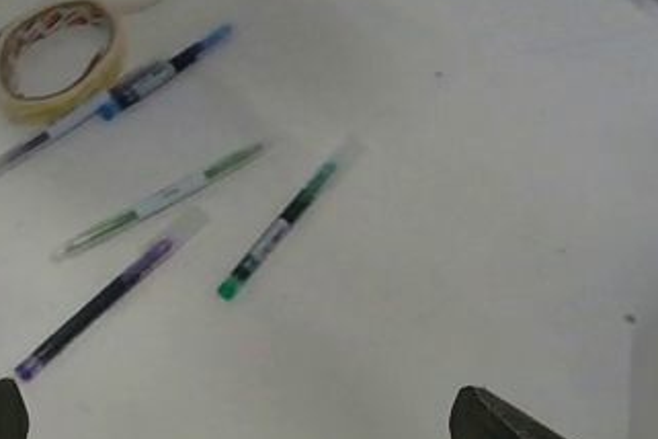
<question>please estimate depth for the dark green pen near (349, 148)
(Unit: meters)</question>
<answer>0.511 meters</answer>
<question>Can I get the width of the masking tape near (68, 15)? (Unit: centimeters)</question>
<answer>9.0 centimeters</answer>
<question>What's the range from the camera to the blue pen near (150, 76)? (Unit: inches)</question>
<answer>20.7 inches</answer>
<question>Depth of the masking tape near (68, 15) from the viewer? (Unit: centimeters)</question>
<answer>54.8 centimeters</answer>
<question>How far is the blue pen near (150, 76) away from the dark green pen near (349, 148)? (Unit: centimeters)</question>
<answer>13.9 centimeters</answer>
